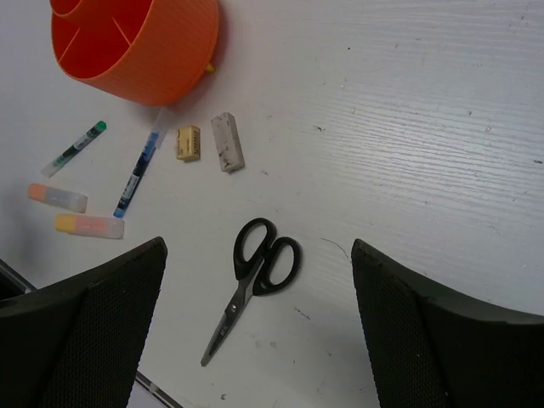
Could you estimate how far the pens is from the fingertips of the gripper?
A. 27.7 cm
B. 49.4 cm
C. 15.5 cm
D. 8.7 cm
A. 27.7 cm
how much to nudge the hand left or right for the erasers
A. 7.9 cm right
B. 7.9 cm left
B. 7.9 cm left
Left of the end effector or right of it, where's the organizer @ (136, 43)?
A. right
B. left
B. left
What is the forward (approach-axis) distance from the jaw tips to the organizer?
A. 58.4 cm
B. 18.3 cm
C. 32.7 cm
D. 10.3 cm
B. 18.3 cm
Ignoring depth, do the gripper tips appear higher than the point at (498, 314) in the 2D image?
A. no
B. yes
B. yes
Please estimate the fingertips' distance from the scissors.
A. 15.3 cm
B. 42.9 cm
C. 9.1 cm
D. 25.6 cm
A. 15.3 cm
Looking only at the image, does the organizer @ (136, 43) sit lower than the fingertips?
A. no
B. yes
A. no
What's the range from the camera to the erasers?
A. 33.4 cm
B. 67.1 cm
A. 33.4 cm
